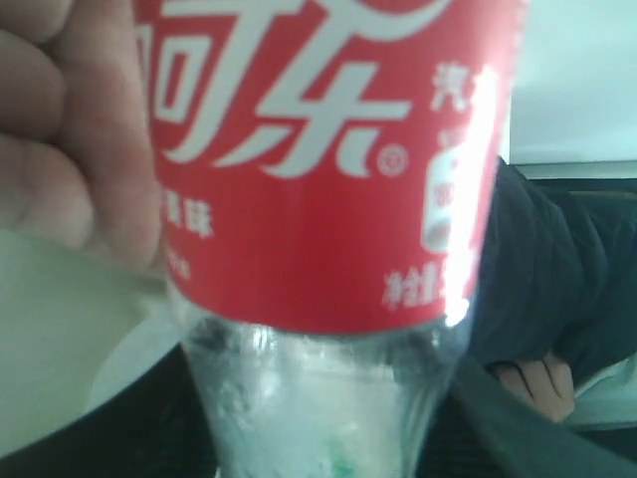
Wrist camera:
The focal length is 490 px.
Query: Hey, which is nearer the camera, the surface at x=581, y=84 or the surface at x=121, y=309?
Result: The surface at x=121, y=309
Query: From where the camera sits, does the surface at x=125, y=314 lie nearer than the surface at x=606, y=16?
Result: Yes
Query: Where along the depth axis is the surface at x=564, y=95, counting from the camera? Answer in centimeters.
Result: 67.0 cm
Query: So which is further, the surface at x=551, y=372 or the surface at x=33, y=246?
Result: The surface at x=551, y=372
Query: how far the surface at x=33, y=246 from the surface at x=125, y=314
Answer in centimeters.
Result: 4.5 cm
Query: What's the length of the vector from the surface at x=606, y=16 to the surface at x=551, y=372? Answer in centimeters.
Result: 36.0 cm
